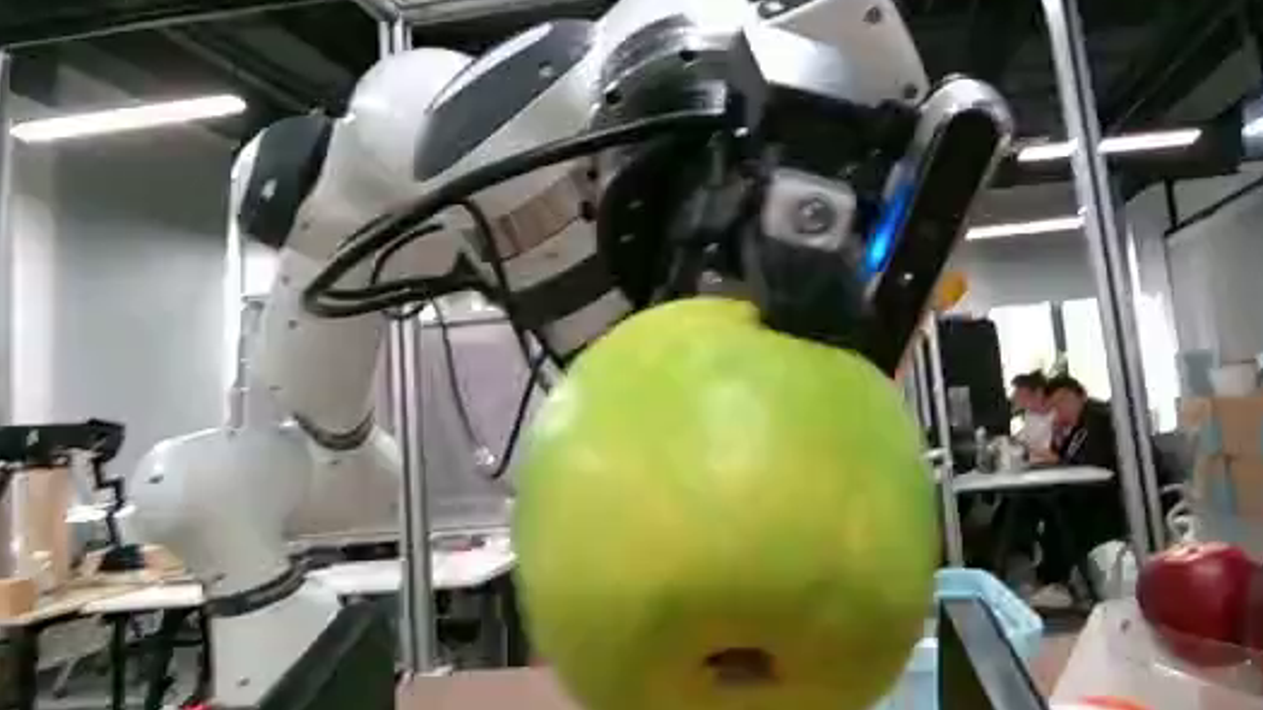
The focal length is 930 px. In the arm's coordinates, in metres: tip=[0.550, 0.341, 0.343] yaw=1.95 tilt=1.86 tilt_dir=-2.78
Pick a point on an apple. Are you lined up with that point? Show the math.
Apple: at (730, 542)
Where the gripper would land if lowered straight down: (673, 602)
Error right in the image ~ 0.011 m
Error up in the image ~ -0.014 m (measured parallel to the ground, though from here the point appears above the landing spot)
Image right, in the arm's axes = (cos(yaw), sin(yaw)) = (cos(1.95), sin(1.95)) = (-0.370, 0.929)
Image up, in the arm's axes = (-sin(yaw), cos(yaw)) = (-0.929, -0.370)
Move = error right * image right + error up * image up = 0.011 * (-0.370, 0.929) + (-0.014) * (-0.929, -0.370) = (0.009, 0.015) m
New position = tip + move = (0.550, 0.341) + (0.009, 0.015) = (0.559, 0.356) m
Distance to move = sqrt(0.009**2 + 0.015**2) = 0.017 m
Lined up (within 0.02 m)? 0.017 < 0.02, so yes
